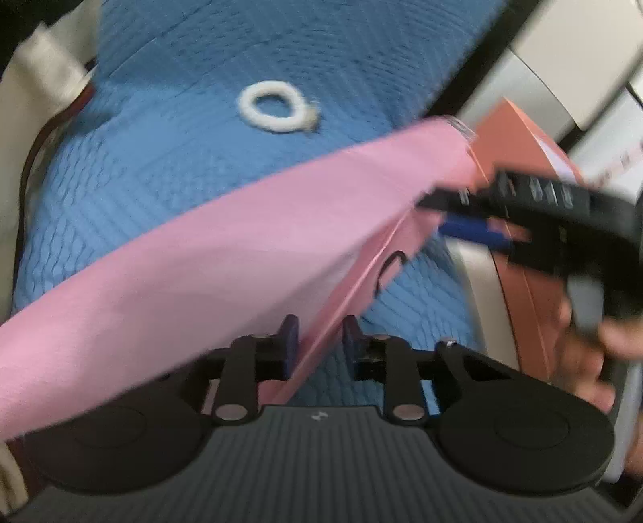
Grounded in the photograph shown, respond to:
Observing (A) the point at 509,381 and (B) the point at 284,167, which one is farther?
(B) the point at 284,167

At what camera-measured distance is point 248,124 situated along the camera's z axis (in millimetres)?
244

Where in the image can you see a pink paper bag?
(225, 250)

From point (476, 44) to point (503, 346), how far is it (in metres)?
0.36

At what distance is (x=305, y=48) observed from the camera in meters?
0.27

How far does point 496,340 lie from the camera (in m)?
0.26

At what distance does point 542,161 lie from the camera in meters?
0.28

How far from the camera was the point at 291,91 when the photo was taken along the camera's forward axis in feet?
0.88

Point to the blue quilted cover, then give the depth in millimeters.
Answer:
[181,133], 209 millimeters

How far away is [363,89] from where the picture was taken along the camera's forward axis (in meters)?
0.32

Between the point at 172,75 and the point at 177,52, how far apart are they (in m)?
0.03

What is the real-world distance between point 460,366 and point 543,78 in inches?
35.76

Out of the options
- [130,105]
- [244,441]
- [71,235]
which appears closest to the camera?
[244,441]

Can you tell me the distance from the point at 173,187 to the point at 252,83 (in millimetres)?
149

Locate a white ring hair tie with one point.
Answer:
[277,107]

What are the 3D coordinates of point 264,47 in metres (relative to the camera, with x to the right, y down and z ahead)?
(-0.063, -0.234, 0.259)

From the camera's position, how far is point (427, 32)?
0.25 metres

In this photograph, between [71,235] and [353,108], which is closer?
[71,235]

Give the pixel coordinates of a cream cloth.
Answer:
[36,93]

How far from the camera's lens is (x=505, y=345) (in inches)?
10.40

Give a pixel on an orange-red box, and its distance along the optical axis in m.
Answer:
[523,153], 0.307 m

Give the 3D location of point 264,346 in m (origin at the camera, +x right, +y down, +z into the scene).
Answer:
(-0.020, 0.028, 0.102)
